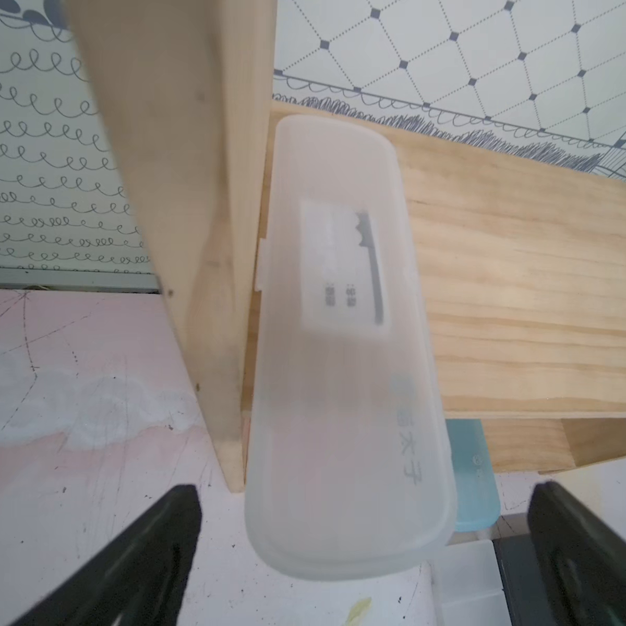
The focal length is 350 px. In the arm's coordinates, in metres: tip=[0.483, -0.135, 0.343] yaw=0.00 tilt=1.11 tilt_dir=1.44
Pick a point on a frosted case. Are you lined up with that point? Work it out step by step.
Frosted case: at (348, 474)
Going straight down, the gripper lands at: (348, 514)
Gap right in the picture ~ 0.000 m
Gap up in the picture ~ 0.011 m
Picture right, in the arm's axes = (cos(yaw), sin(yaw)) = (cos(0.00), sin(0.00)) = (1.000, 0.000)
Picture up, in the arm's axes = (-sin(yaw), cos(yaw)) = (0.000, 1.000)
Move = gap right * picture right + gap up * picture up = 0.000 * (1.000, 0.000) + 0.011 * (0.000, 1.000) = (0.000, 0.011) m
Target = tip + move = (0.483, -0.135) + (0.000, 0.011) = (0.483, -0.124) m
Distance to move = sqrt(0.000**2 + 0.011**2) = 0.011 m
Lined up (within 0.02 m)? 0.011 < 0.02, so yes
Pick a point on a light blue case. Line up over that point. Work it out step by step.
Light blue case: at (470, 455)
Going straight down, the gripper lands at: (348, 514)
Gap right in the picture ~ 0.174 m
Gap up in the picture ~ 0.081 m
Picture right, in the arm's axes = (cos(yaw), sin(yaw)) = (cos(0.00), sin(0.00)) = (1.000, 0.000)
Picture up, in the arm's axes = (-sin(yaw), cos(yaw)) = (0.000, 1.000)
Move = gap right * picture right + gap up * picture up = 0.174 * (1.000, 0.000) + 0.081 * (0.000, 1.000) = (0.174, 0.081) m
Target = tip + move = (0.483, -0.135) + (0.174, 0.081) = (0.657, -0.054) m
Distance to move = sqrt(0.174**2 + 0.081**2) = 0.192 m
Lined up to begin with (within 0.02 m)? 0.192 >= 0.02, so no
